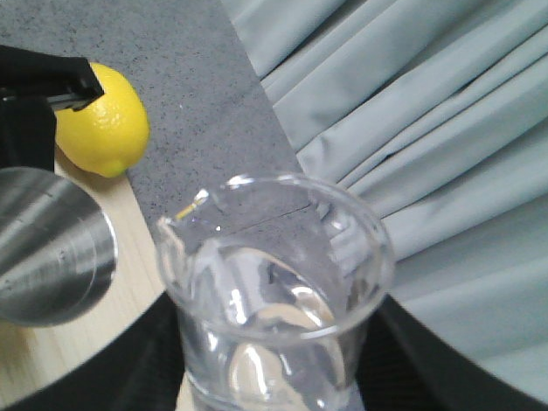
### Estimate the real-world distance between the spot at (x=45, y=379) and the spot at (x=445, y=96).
Approximately 47.8 cm

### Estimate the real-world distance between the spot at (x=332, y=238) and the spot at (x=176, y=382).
Approximately 5.1 cm

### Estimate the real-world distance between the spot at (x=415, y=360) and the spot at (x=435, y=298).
Approximately 51.9 cm

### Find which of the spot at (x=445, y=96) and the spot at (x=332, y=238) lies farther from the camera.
The spot at (x=445, y=96)

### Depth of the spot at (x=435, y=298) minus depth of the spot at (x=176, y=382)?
Approximately 45.6 cm

